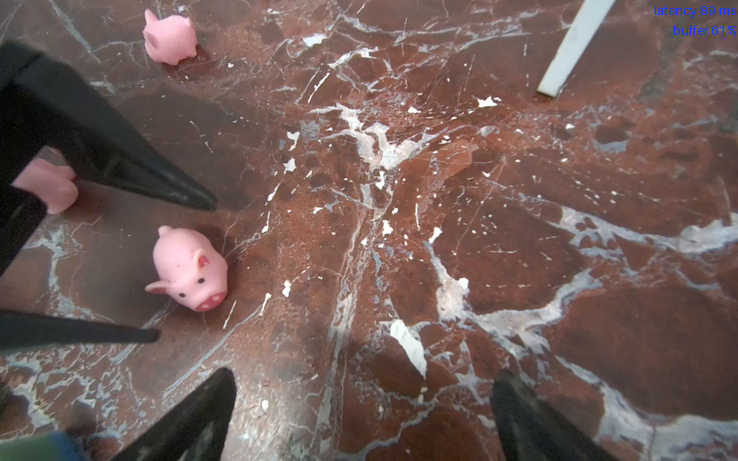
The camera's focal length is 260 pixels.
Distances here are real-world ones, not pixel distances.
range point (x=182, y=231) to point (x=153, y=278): 4.7 cm
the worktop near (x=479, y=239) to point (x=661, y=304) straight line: 8.5 cm
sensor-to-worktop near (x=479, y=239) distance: 14.7 cm
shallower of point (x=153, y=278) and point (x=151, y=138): Point (x=153, y=278)
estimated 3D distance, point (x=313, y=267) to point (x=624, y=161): 19.1 cm
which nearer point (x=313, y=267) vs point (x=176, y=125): Point (x=313, y=267)
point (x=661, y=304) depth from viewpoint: 12.4 cm
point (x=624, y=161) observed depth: 15.1 cm
